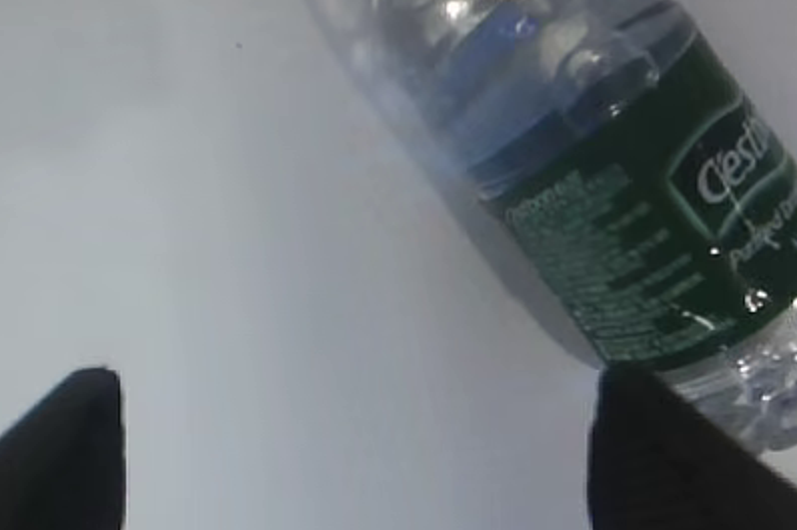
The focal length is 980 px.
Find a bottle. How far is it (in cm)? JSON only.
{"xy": [535, 41], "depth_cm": 20.2}
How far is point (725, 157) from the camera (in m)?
0.202
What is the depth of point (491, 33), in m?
0.204
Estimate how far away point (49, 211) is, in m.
0.246
